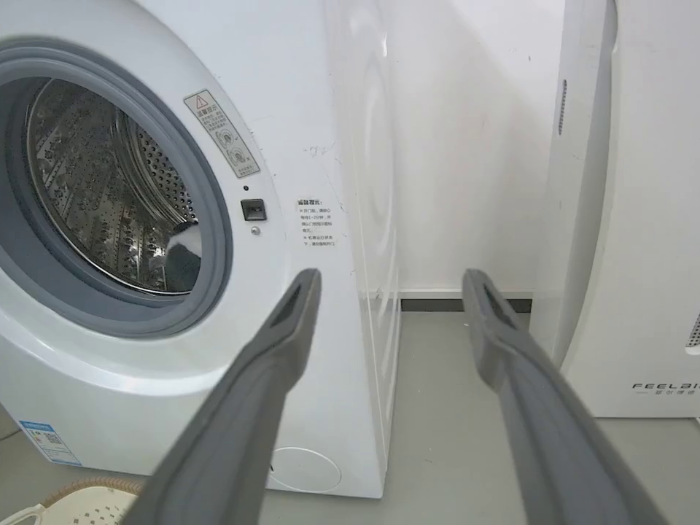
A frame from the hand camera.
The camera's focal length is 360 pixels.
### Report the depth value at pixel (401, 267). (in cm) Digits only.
94.0

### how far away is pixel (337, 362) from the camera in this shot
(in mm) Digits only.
415

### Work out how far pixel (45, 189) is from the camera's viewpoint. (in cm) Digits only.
53.3

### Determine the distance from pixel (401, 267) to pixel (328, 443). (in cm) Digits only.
53.3

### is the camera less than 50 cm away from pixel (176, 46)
yep

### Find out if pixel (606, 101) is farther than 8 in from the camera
yep

